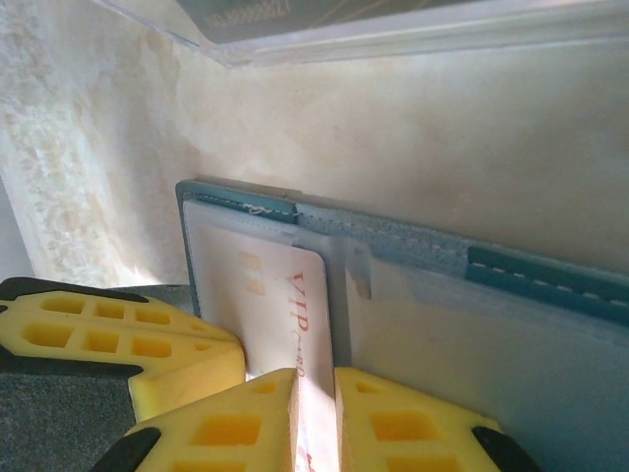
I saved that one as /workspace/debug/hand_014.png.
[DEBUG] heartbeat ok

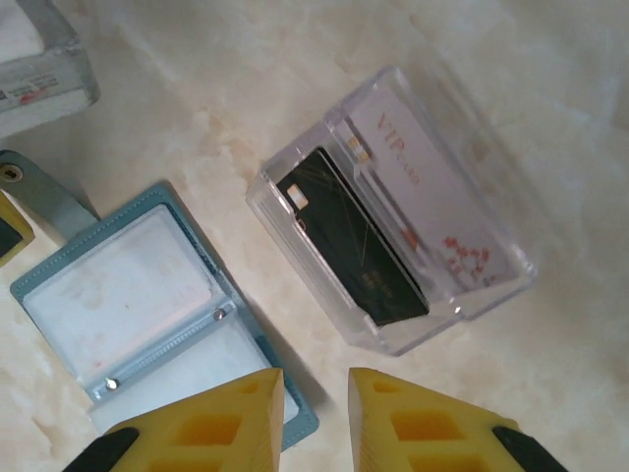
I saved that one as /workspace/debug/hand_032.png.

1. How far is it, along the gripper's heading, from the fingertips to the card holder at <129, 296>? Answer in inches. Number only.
4.1
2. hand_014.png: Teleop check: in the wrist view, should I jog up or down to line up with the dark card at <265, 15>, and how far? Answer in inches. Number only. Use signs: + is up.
3.1
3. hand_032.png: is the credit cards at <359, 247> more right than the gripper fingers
yes
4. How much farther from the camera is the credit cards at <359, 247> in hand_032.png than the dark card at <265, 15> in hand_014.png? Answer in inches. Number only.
3.8
